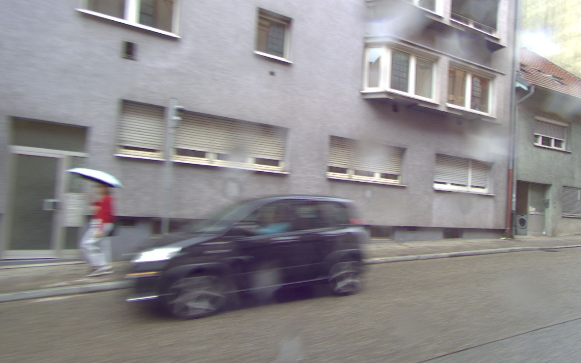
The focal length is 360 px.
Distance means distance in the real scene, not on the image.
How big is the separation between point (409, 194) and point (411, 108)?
268cm

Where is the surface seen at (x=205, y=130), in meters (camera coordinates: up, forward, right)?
(1.21, 9.10, -2.06)

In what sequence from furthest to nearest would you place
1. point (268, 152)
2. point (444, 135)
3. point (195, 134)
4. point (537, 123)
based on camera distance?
point (537, 123) → point (444, 135) → point (268, 152) → point (195, 134)

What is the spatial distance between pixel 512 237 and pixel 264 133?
32.5ft

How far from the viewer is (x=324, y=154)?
10.3m

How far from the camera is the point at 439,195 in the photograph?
12.2 metres

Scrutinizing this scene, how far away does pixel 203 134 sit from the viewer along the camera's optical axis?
901 cm

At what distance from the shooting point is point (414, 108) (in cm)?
1181

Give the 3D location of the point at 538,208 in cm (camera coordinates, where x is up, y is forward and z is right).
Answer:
(-108, 1465, 1034)

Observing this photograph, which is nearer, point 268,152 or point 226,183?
point 226,183

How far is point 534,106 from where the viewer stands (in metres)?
14.3

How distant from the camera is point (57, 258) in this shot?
24.8ft

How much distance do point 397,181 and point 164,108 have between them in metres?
7.06

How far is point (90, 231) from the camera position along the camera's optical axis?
7.85 m

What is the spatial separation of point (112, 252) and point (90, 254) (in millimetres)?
1469

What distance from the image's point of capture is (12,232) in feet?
24.0

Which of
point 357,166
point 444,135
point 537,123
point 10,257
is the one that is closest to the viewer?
point 10,257

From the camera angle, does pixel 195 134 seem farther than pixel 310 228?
Yes

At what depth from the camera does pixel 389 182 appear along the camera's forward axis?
11.4m

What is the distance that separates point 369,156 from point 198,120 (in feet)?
17.2

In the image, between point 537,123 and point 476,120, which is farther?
point 537,123

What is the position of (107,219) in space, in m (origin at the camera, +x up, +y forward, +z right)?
(-0.66, 6.72, -3.28)

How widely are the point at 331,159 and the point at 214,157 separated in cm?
342
